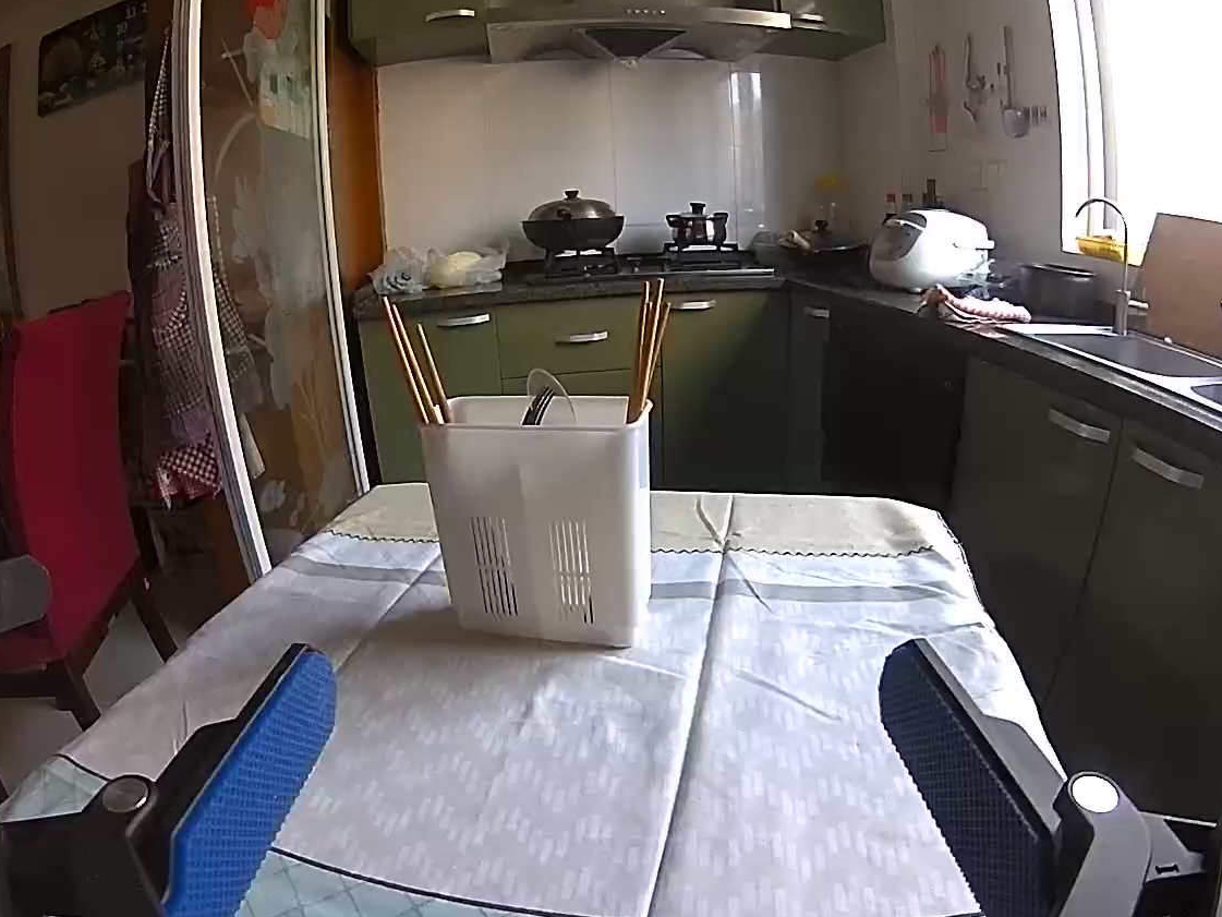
What would you say the width of the basket at pixel (x=541, y=514) is?
Options: 5.5 inches | 3.1 inches
Answer: 5.5 inches
Find the depth of the basket at pixel (x=541, y=514).
Options: 10.7 inches | 4.6 inches | 7.0 inches | 16.3 inches
Answer: 16.3 inches
